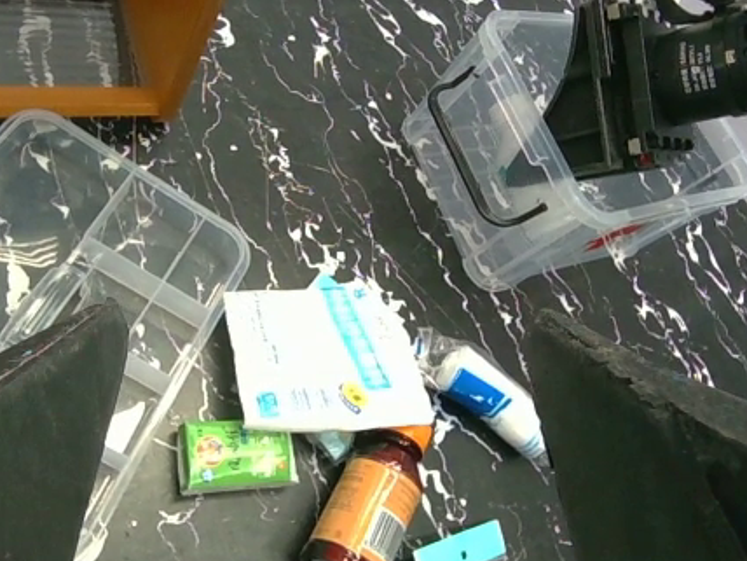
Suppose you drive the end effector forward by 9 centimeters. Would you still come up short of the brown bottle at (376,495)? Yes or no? No
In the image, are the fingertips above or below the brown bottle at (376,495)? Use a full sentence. In the image, the fingertips are above the brown bottle at (376,495).
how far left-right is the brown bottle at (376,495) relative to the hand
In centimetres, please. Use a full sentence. For the fingers to line up with the brown bottle at (376,495), the hand should shift 2.5 centimeters to the right.
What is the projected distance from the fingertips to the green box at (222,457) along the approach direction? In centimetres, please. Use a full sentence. Only counting the approach direction, the green box at (222,457) is forward of the fingertip plane by 5.8 centimeters.
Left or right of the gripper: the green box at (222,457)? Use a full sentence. Measured against the claw, the green box at (222,457) lies left.
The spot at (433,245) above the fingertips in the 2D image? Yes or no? Yes.
